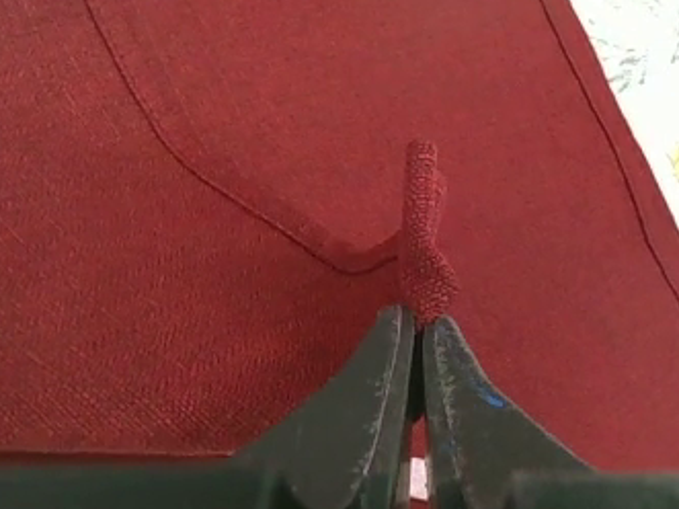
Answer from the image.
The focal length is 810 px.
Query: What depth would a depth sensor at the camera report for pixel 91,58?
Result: About 22.8 cm.
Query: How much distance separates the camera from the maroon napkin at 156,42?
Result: About 23.8 cm.
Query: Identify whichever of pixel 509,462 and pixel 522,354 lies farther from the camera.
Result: Pixel 522,354.
